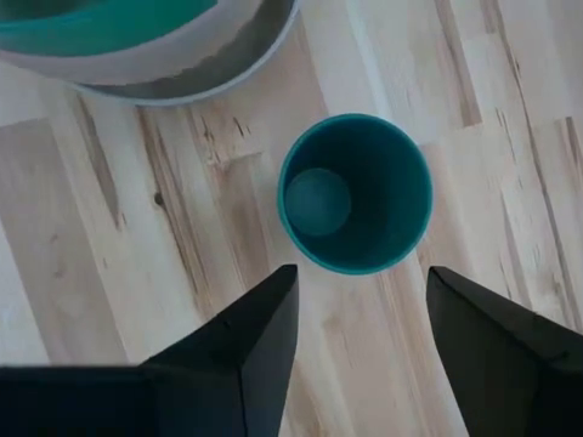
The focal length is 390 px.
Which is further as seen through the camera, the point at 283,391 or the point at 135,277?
the point at 135,277

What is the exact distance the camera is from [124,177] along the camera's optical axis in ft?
0.892

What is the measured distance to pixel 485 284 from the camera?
0.307m

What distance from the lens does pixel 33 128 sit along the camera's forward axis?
0.869ft

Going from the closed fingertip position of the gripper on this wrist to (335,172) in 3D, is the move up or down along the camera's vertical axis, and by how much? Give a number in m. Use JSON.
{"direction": "up", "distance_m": 0.052}

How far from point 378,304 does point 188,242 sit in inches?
5.73

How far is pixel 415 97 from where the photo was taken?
0.299m

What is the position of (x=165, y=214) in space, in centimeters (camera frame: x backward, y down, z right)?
(-27.5, -0.3, -8.4)

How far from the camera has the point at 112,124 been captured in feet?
0.889

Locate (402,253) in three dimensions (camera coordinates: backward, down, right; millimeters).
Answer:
(-197, 18, 57)

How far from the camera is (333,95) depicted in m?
0.291

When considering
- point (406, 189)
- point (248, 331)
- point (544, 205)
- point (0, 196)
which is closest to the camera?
point (248, 331)

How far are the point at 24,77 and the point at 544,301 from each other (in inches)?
16.51

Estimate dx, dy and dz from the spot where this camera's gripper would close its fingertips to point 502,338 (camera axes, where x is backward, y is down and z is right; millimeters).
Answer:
(42, 2, 16)

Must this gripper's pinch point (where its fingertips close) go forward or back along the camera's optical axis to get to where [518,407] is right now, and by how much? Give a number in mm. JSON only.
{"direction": "back", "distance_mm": 46}

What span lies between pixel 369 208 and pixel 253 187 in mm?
84

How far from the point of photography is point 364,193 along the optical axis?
0.269 m

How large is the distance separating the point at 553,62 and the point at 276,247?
0.283 metres

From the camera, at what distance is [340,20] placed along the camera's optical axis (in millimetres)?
291

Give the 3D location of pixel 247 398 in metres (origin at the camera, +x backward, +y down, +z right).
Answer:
(-0.060, 0.027, -0.007)

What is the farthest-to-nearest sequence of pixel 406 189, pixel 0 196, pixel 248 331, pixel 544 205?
pixel 544 205
pixel 0 196
pixel 406 189
pixel 248 331

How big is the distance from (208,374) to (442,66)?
0.316 metres

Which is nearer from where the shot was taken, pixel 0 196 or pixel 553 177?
pixel 0 196

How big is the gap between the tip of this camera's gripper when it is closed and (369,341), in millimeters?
204

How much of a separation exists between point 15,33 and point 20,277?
0.181 metres

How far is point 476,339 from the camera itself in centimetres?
7.4

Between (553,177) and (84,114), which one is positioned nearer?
(84,114)
